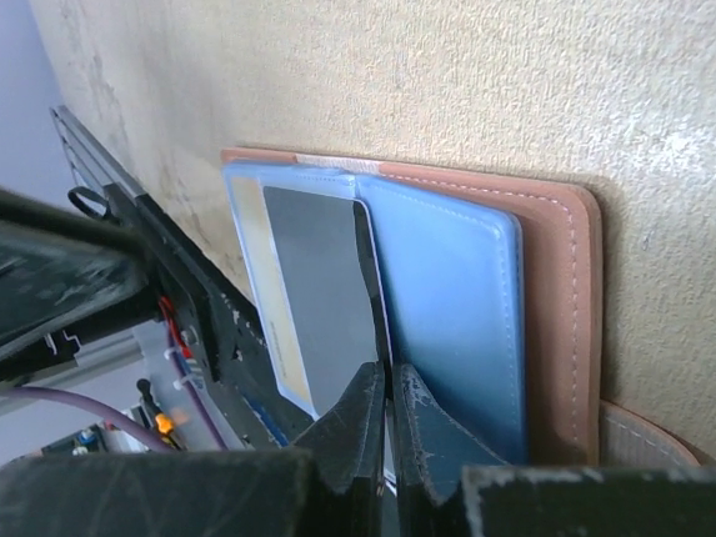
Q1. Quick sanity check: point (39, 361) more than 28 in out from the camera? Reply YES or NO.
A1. NO

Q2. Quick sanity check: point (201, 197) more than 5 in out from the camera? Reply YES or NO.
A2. YES

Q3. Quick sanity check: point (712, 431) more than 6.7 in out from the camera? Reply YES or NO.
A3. NO

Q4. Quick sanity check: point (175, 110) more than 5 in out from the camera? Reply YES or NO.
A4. YES

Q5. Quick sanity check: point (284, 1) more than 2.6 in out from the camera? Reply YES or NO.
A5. YES

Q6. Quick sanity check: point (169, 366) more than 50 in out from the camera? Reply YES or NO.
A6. NO

